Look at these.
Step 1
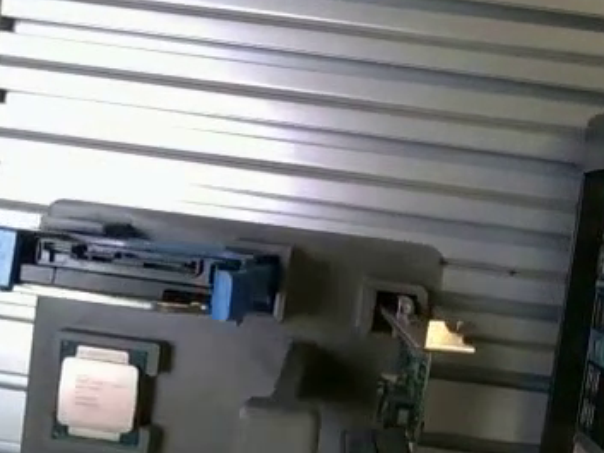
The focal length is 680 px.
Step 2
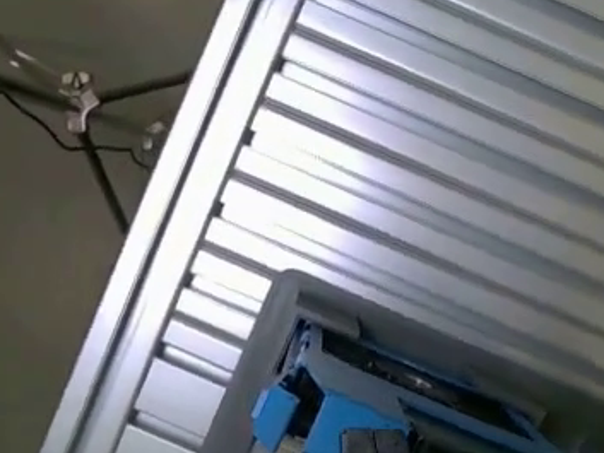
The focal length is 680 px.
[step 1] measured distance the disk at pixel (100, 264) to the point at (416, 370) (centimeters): 15
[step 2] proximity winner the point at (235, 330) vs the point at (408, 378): point at (408, 378)
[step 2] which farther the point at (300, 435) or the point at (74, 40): point at (74, 40)
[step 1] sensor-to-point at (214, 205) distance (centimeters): 38
